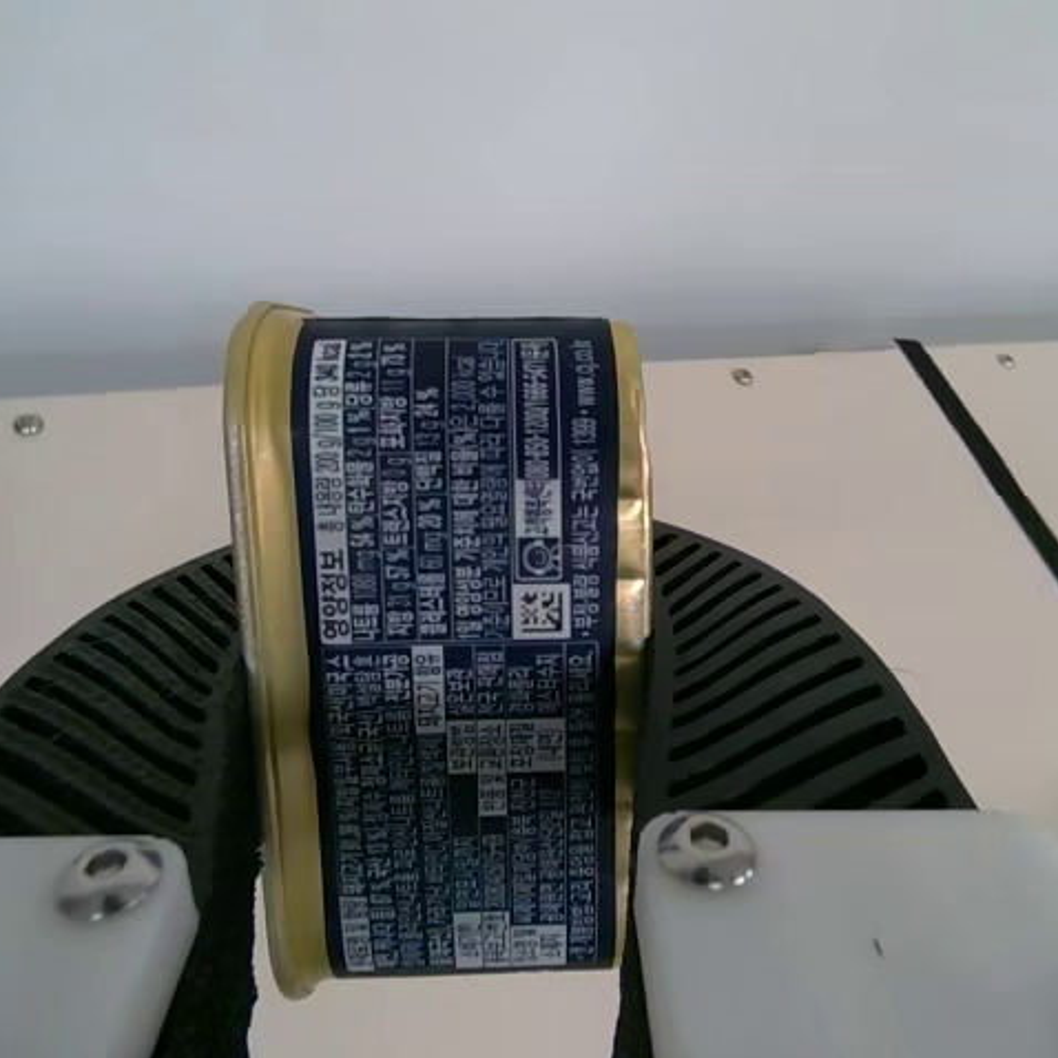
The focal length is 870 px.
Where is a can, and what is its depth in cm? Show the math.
Position in the image: (463, 665)
Edge pixels: (424, 318), (480, 969)
Apparent size = sqrt((480 - 424)^2 + (969 - 318)^2) = 653 px
Physical size ≈ 8.0 cm
Depth = focal length * physical size / apparent size = 870 * 8.0 / 653 = 10.7 cm
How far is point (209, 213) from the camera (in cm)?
46.9
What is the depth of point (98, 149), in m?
0.424
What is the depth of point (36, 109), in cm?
40.0
